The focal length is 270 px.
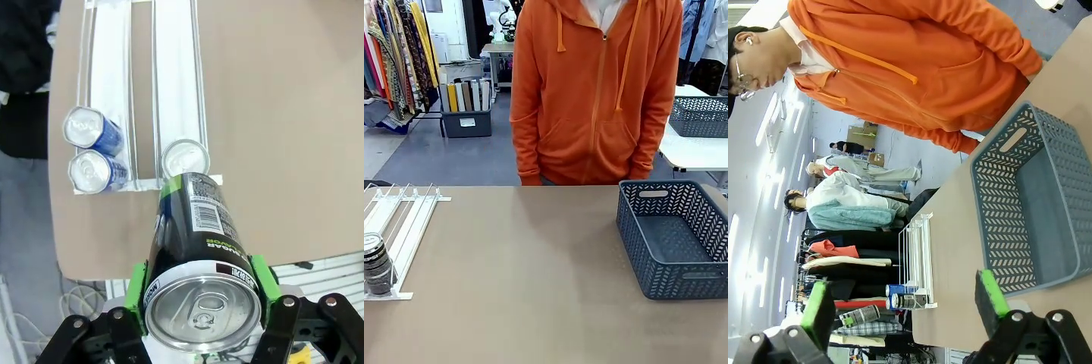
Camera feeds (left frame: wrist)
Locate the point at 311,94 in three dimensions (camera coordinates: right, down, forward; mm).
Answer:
(242, -168, 462)

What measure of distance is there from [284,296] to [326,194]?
0.42m

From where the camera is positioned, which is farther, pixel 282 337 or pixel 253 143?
pixel 253 143

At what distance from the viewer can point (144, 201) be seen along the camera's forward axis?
0.45m

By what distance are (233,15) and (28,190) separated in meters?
1.34

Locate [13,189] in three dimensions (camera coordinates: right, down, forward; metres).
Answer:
(-0.941, 0.034, 1.342)

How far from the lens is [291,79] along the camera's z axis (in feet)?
1.51

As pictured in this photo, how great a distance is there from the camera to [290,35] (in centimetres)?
46.2

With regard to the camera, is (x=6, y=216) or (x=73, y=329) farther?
(x=6, y=216)

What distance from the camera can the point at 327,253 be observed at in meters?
0.46

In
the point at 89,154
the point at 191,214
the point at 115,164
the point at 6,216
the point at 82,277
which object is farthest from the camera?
the point at 6,216

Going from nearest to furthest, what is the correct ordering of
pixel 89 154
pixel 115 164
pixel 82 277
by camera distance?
pixel 89 154 → pixel 115 164 → pixel 82 277

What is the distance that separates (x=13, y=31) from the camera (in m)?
0.66

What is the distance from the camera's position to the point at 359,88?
1.528 feet

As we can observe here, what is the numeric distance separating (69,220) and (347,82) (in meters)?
0.60

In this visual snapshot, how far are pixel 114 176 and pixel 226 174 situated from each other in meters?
0.20

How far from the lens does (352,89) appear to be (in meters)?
0.47

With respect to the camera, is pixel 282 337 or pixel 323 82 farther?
pixel 323 82

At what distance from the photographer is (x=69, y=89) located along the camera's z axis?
448mm

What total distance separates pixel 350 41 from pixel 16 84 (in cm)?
100.9

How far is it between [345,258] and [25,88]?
1.14 m

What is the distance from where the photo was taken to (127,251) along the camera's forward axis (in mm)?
449

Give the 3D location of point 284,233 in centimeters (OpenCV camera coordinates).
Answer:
(18.1, 9.1, 45.7)
